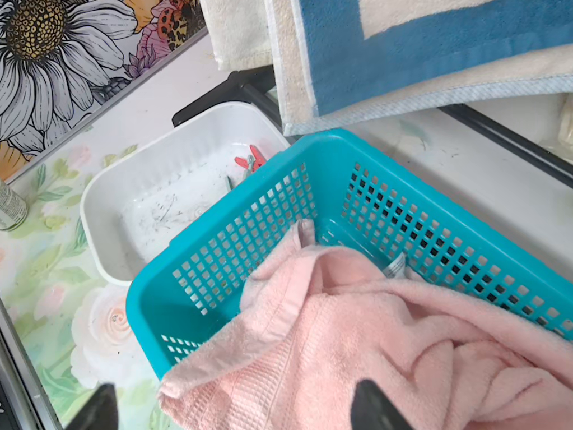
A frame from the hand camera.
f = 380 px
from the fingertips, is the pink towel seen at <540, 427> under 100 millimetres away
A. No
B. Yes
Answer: A
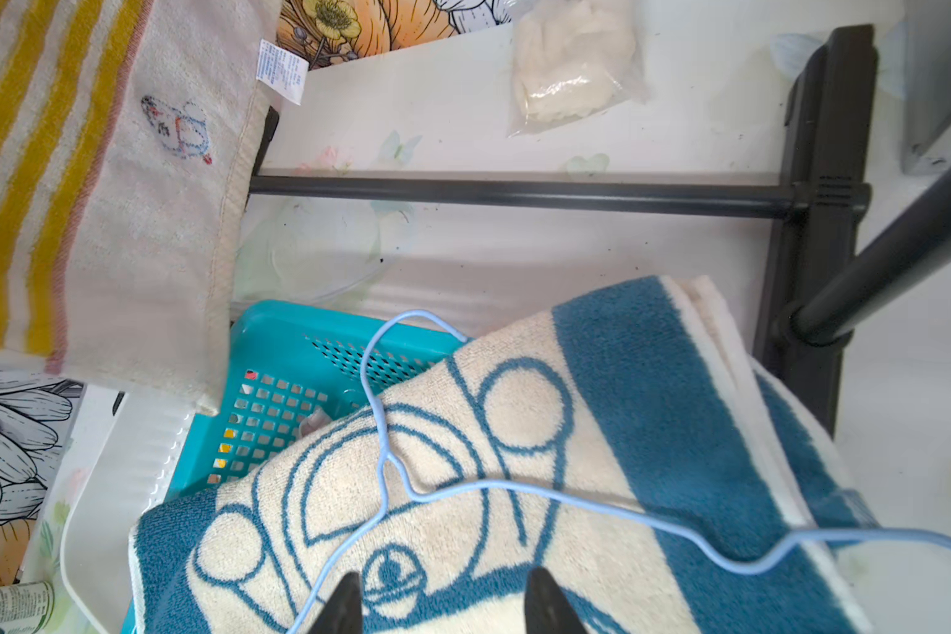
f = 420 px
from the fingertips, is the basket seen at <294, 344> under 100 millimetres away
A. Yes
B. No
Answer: B
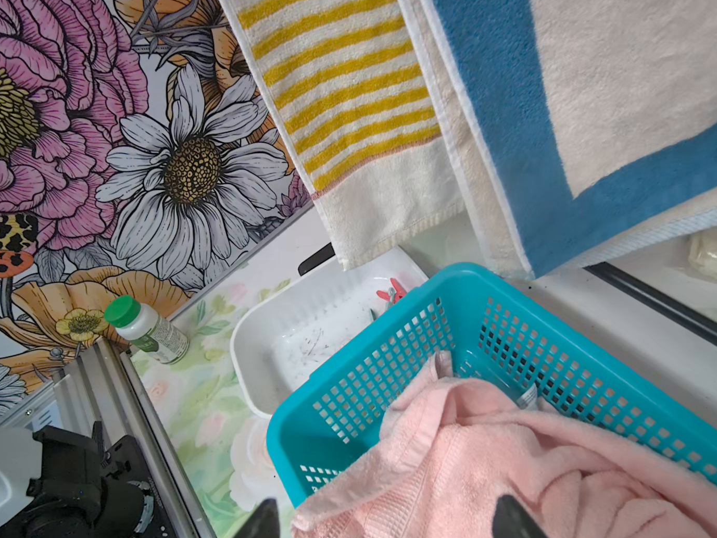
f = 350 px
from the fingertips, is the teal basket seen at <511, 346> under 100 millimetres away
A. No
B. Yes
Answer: A
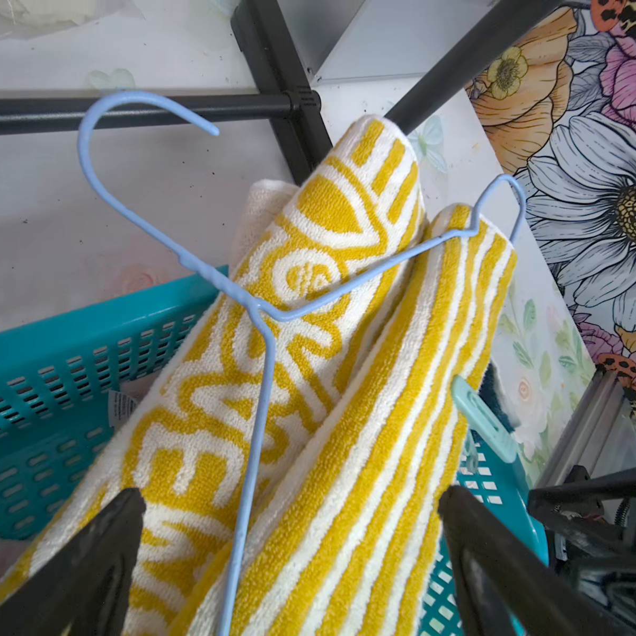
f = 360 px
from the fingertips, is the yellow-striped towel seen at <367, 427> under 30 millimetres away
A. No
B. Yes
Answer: A
